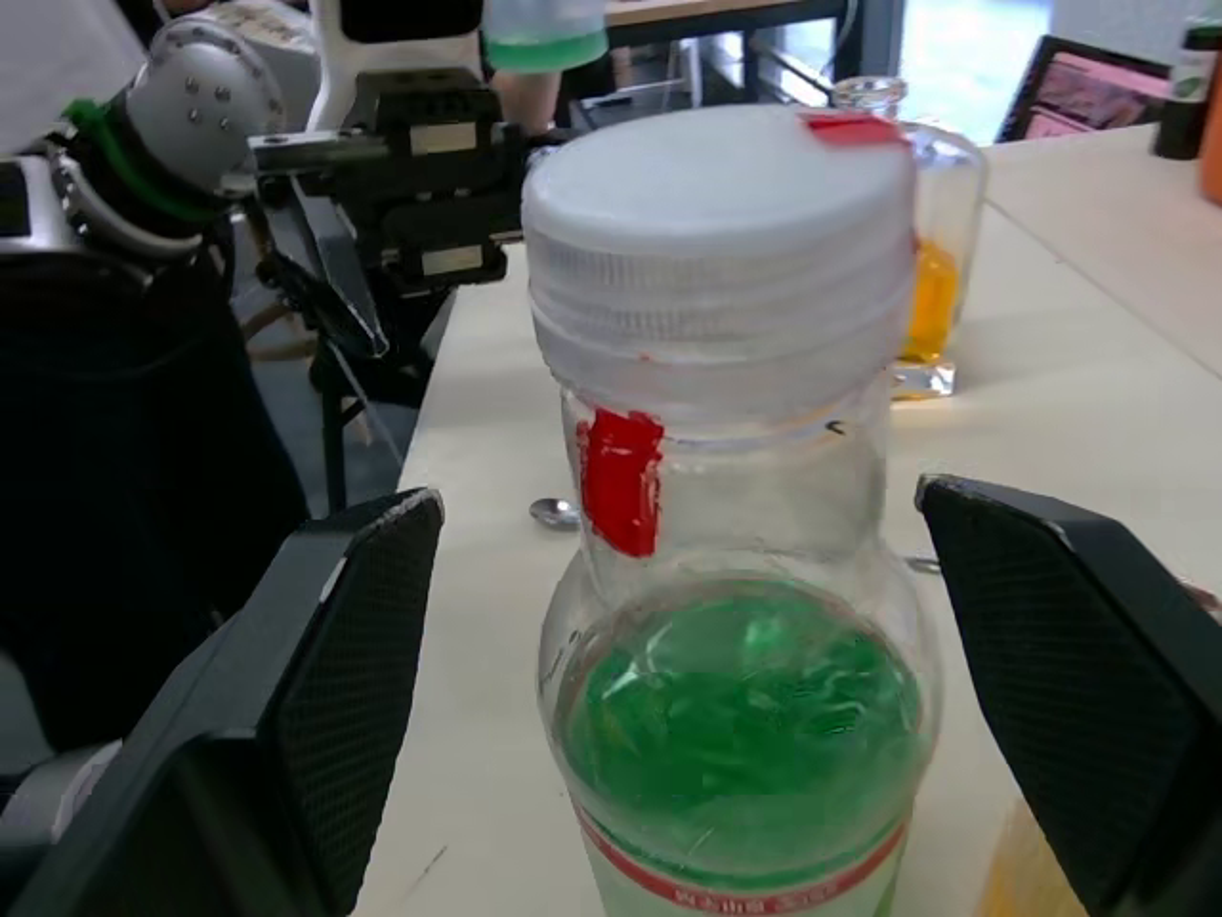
* **the white cap width:** 3 centimeters
* **depth at the white cap:** 6 centimeters
* **the little yellow-orange liquid located at column 936, row 295 distance from lens:** 33 centimeters
